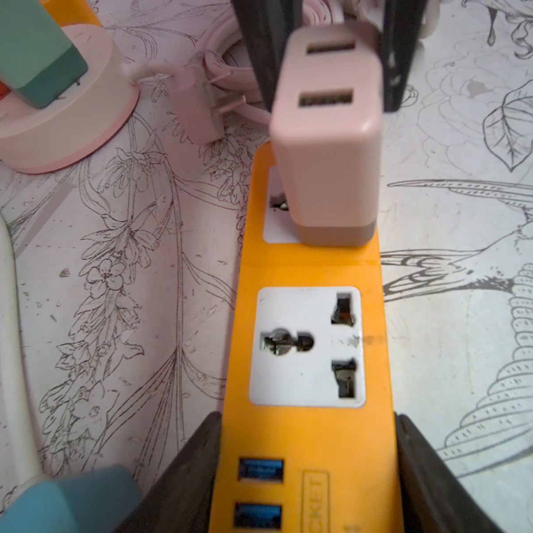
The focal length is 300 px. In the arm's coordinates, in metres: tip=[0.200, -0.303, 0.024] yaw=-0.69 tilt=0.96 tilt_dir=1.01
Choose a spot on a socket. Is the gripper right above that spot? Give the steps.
Socket: pixel (312, 272)
Where the gripper would land: (309, 430)
Error right in the image ≈ 0.005 m
Error up in the image ≈ 0.043 m
Image right, in the arm's axes = (cos(yaw), sin(yaw)) = (cos(-0.69), sin(-0.69)) = (0.771, -0.637)
Image up, in the arm's axes = (-sin(yaw), cos(yaw)) = (0.637, 0.771)
Move = error right · image right + error up · image up = 0.005 · (0.771, -0.637) + 0.043 · (0.637, 0.771) = (0.031, 0.030) m
Target = tip + move = (0.200, -0.303) + (0.031, 0.030) = (0.231, -0.273) m
Distance to move = √(0.031² + 0.030²) = 0.043 m
Lined up (within 0.02 m)? 0.043 ≥ 0.02, so no
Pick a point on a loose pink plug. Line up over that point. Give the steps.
Loose pink plug: pixel (196, 105)
Where the gripper would land: (309, 430)
Error right in the image ≈ -0.057 m
Error up in the image ≈ 0.142 m
Image right, in the arm's axes = (cos(yaw), sin(yaw)) = (cos(-0.69), sin(-0.69)) = (0.771, -0.637)
Image up, in the arm's axes = (-sin(yaw), cos(yaw)) = (0.637, 0.771)
Move = error right · image right + error up · image up = -0.057 · (0.771, -0.637) + 0.142 · (0.637, 0.771) = (0.047, 0.146) m
Target = tip + move = (0.200, -0.303) + (0.047, 0.146) = (0.247, -0.157) m
Distance to move = √(0.047² + 0.146²) = 0.153 m
Lined up to begin with (within 0.02 m)? 0.153 ≥ 0.02, so no
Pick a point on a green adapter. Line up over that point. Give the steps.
Green adapter: pixel (17, 49)
Where the gripper would land: (309, 430)
Error right in the image ≈ -0.134 m
Error up in the image ≈ 0.151 m
Image right, in the arm's axes = (cos(yaw), sin(yaw)) = (cos(-0.69), sin(-0.69)) = (0.771, -0.637)
Image up, in the arm's axes = (-sin(yaw), cos(yaw)) = (0.637, 0.771)
Move = error right · image right + error up · image up = -0.134 · (0.771, -0.637) + 0.151 · (0.637, 0.771) = (-0.007, 0.202) m
Target = tip + move = (0.200, -0.303) + (-0.007, 0.202) = (0.193, -0.101) m
Distance to move = √((-0.007)² + 0.202²) = 0.202 m
Lined up to begin with (within 0.02 m)? 0.202 ≥ 0.02, so no
